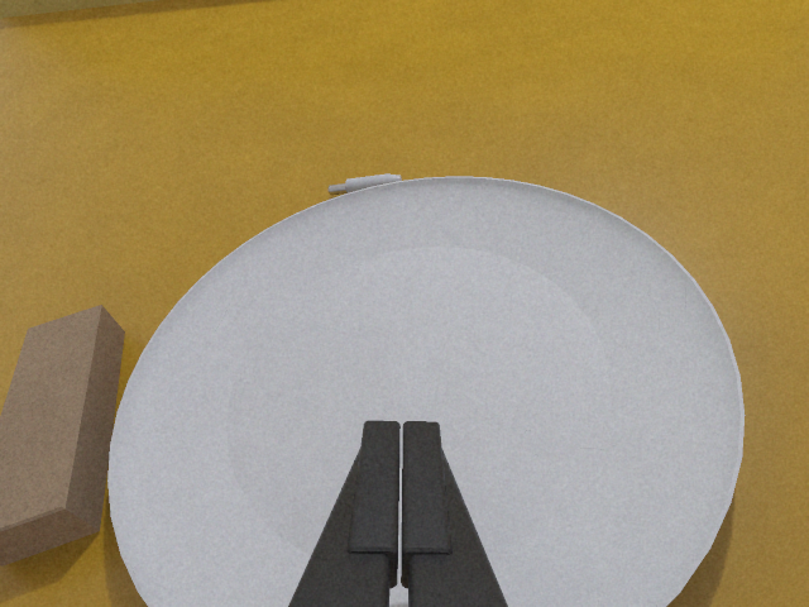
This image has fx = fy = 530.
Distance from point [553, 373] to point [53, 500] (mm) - 170 mm
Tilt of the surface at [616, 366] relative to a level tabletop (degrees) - 15°
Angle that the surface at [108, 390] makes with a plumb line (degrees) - 0°
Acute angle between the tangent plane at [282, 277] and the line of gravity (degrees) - 73°
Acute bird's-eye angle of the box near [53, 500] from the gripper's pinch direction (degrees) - 73°
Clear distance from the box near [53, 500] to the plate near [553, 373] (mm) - 11 mm
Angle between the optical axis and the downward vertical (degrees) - 45°
